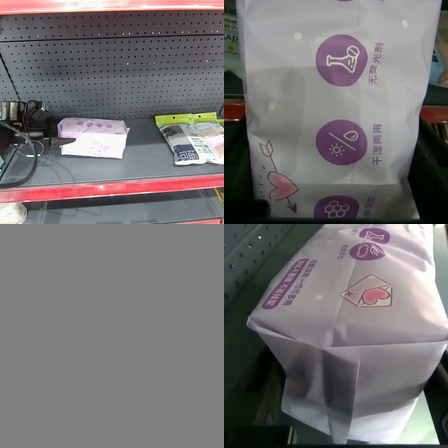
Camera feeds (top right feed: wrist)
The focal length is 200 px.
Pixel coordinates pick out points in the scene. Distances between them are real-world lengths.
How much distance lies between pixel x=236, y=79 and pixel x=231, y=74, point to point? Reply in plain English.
Between pixel x=236, y=79 and pixel x=231, y=74, the distance is 11 mm.
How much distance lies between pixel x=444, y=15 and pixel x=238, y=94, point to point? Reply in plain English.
Between pixel x=444, y=15 and pixel x=238, y=94, the distance is 483 mm.
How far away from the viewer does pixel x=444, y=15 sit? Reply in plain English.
The z-distance from the camera to pixel x=444, y=15 is 496 mm.
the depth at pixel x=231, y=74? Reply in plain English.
The camera is separated from pixel x=231, y=74 by 306 mm.
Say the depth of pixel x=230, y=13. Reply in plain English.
From where the picture was taken, pixel x=230, y=13 is about 306 mm away.
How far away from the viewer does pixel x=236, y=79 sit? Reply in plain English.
Pixel x=236, y=79 sits 307 mm from the camera.
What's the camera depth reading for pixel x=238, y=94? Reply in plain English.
In camera coordinates, pixel x=238, y=94 has a depth of 302 mm.
